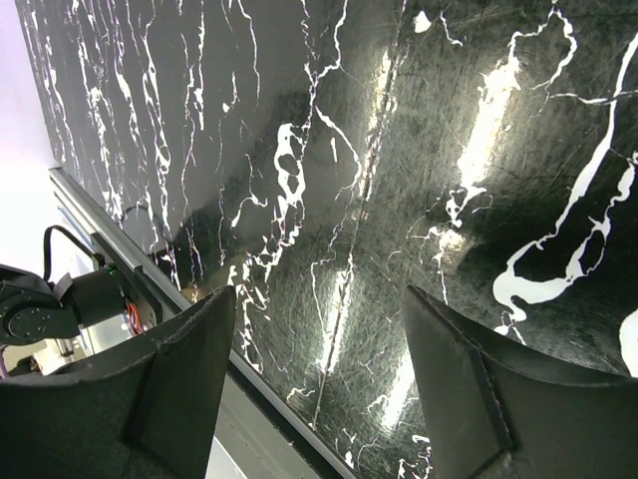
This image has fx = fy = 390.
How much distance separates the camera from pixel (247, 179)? Judging by eye, pixel (247, 179) is 24.2 cm from the camera.
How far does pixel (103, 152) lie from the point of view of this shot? The distance from the camera to pixel (103, 152) is 42.6 cm.
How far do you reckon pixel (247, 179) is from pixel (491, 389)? The distance of pixel (247, 179) from pixel (491, 389) is about 19.8 cm.
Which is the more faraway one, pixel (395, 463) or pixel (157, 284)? Of the two, pixel (395, 463) and pixel (157, 284), the farther is pixel (157, 284).
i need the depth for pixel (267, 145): The z-distance from the camera to pixel (267, 145) is 21.8 cm.
